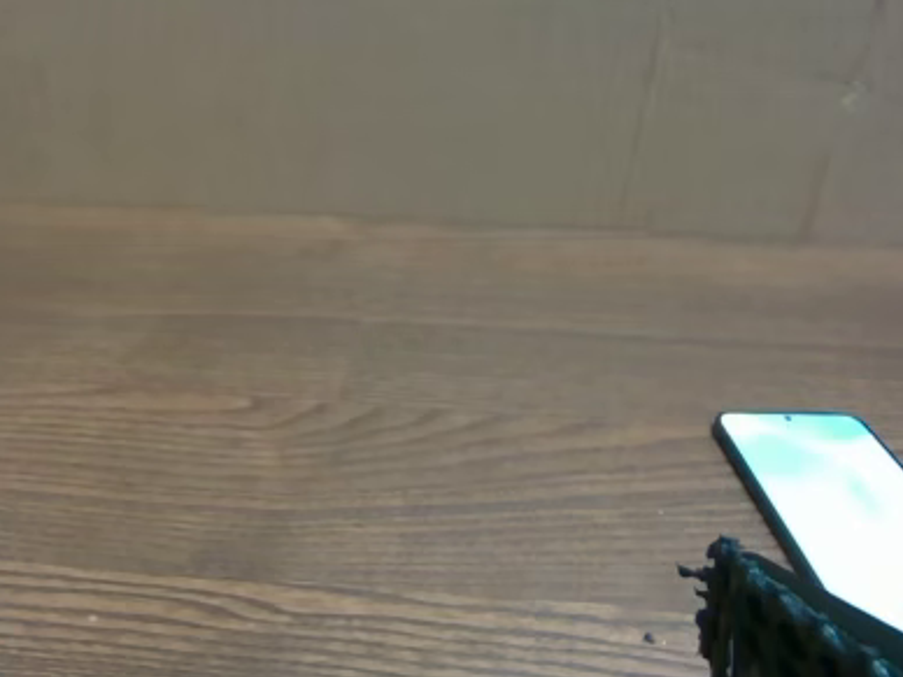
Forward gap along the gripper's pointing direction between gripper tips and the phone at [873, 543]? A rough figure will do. 17 cm
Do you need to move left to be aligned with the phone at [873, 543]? no
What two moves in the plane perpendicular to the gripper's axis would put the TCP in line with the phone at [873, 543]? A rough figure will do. 22 cm right / 15 cm down
